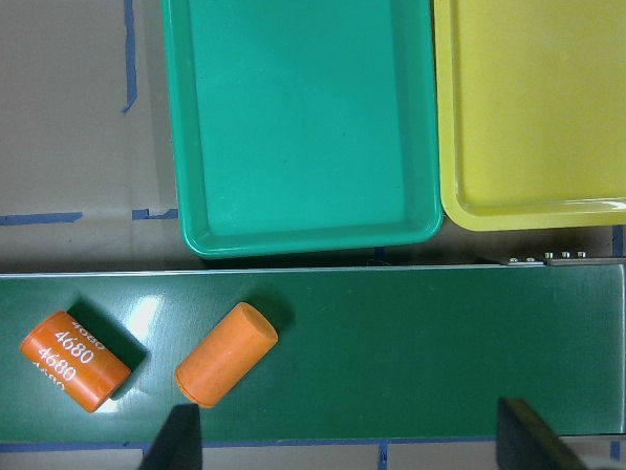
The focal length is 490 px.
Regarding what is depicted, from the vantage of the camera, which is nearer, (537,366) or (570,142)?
(537,366)

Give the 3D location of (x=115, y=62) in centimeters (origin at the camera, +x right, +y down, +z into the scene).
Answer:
(-19.7, -17.2, 48.6)

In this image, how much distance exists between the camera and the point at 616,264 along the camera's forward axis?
417mm

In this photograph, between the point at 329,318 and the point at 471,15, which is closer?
the point at 329,318

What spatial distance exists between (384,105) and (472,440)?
1.138 ft

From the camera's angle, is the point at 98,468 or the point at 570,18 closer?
the point at 570,18

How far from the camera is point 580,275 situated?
41.8 centimetres

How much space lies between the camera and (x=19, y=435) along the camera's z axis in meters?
0.43

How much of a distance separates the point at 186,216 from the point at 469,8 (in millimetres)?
340

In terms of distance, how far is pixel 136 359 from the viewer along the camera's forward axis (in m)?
0.43

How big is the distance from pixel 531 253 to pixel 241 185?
297 millimetres

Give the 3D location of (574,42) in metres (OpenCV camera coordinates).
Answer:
(0.254, -0.187, 0.474)

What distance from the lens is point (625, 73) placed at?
0.47 meters

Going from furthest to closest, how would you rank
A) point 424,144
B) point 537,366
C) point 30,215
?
point 30,215, point 424,144, point 537,366

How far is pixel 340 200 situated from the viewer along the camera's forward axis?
1.592ft

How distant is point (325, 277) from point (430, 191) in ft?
0.44

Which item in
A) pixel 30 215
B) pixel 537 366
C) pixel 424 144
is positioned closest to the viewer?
pixel 537 366

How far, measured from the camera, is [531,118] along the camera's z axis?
0.48 m

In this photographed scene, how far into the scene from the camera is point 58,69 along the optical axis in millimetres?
487

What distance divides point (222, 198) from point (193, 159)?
47 mm

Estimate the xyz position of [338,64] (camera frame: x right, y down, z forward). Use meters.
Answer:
(0.025, -0.167, 0.479)

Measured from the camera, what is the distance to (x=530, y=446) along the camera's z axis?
123 mm

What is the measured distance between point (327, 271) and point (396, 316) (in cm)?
7.1
